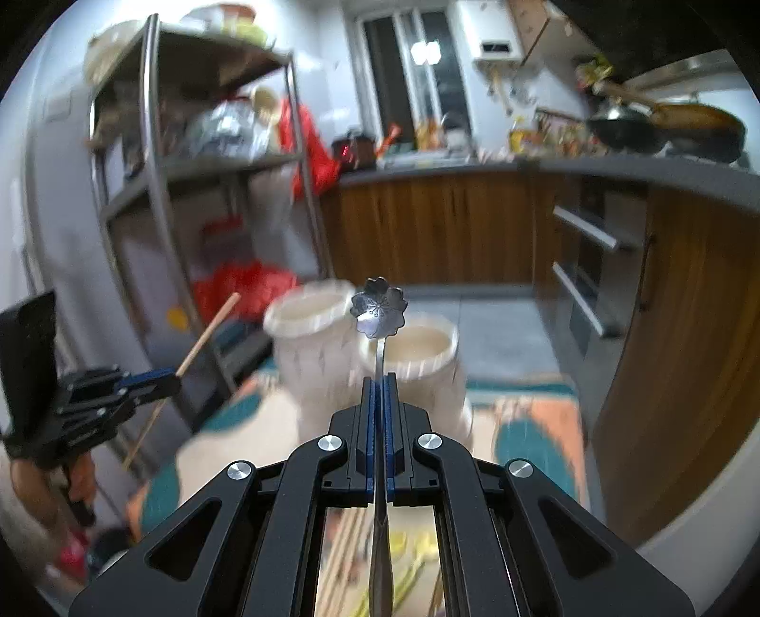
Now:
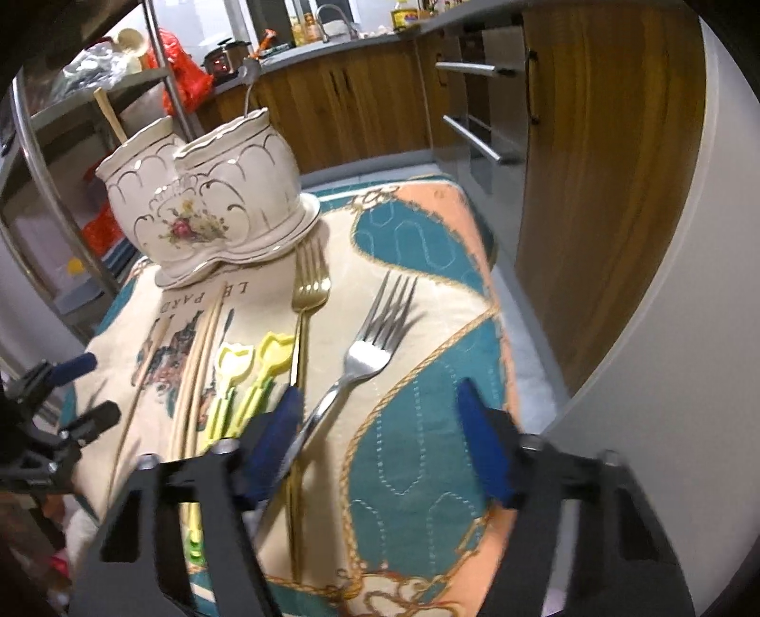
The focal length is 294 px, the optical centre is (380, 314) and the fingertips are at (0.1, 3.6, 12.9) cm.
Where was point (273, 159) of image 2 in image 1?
[455, 391]
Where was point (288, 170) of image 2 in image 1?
[464, 396]
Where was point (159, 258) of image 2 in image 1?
[309, 412]
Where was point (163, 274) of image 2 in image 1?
[304, 424]
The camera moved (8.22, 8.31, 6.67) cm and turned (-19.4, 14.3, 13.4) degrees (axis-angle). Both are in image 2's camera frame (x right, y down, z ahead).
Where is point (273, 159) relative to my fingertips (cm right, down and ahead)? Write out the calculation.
Same point in image 1: (455, 391)
Lens distortion: too large to triangulate
Depth by eye ≈ 17.6 cm
Right of the camera ≈ -7.5 cm
Down from the camera ≈ -10.9 cm
From the fingertips = (right, down, depth) - fingertips = (-7.5, -10.9, 17.6) - (0.1, 3.6, 12.9) = (-7.6, -14.5, 4.7) cm
Between the fingers? no
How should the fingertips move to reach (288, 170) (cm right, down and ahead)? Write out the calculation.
Same point in image 1: (464, 396)
Lens distortion: too large to triangulate
Depth by eye ≈ 19.1 cm
Right of the camera ≈ -6.9 cm
Down from the camera ≈ -10.6 cm
From the fingertips = (right, down, depth) - fingertips = (-6.9, -10.6, 19.1) - (0.1, 3.6, 12.9) = (-7.0, -14.2, 6.2) cm
Between the fingers? no
